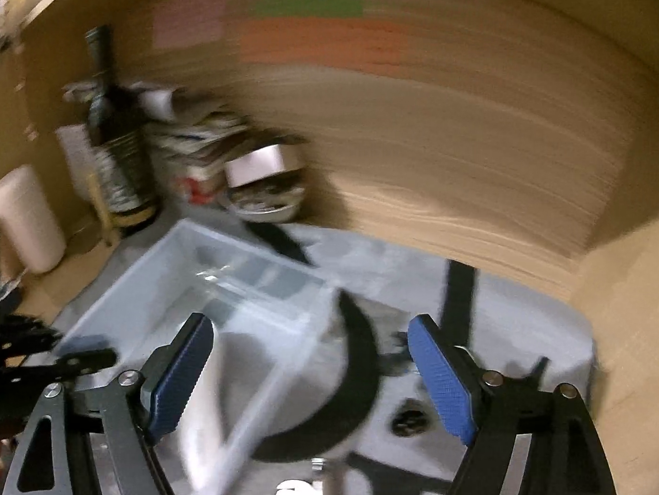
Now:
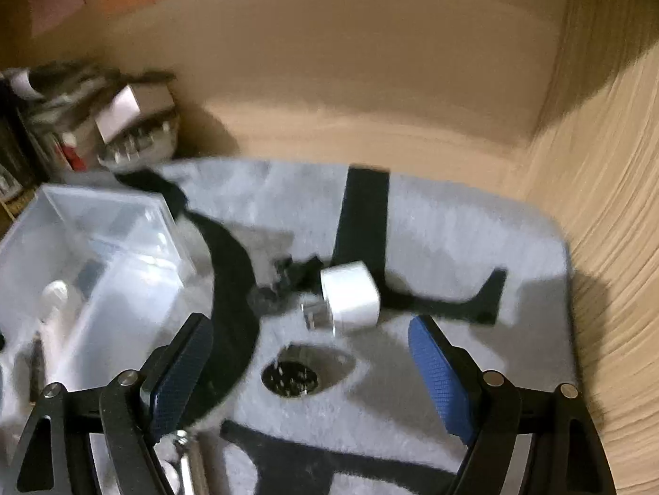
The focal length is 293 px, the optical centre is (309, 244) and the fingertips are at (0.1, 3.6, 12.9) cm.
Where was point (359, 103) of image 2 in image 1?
[460, 205]
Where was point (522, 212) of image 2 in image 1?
[567, 312]
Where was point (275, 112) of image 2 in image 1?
[392, 199]
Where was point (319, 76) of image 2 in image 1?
[436, 179]
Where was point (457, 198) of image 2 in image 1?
[523, 297]
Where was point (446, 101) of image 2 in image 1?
[525, 212]
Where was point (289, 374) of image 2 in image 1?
[402, 420]
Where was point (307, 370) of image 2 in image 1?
[414, 418]
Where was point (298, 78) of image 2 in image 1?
[419, 176]
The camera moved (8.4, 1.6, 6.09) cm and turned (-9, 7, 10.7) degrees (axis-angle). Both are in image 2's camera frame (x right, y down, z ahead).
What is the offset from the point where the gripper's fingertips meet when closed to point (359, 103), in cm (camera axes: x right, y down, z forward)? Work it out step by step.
Match in image 1: (460, 205)
Lens distortion: too large to triangulate
Depth ≈ 28.5 cm
Right of the camera ≈ 5.4 cm
Down from the camera ≈ -15.1 cm
Offset = (right, down, depth) − fingertips = (5.4, -15.1, 28.5) − (0.1, 3.6, 12.9) = (5.3, -18.7, 15.6) cm
Is that point where the fingertips would close? no
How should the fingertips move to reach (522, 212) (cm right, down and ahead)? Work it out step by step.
Match in image 1: (567, 312)
Lens distortion: too large to triangulate
Depth ≈ 22.6 cm
Right of the camera ≈ 20.5 cm
Down from the camera ≈ -3.1 cm
Offset = (right, down, depth) − fingertips = (20.5, -3.1, 22.6) − (0.1, 3.6, 12.9) = (20.4, -6.7, 9.7) cm
Is that point where the fingertips would close? no
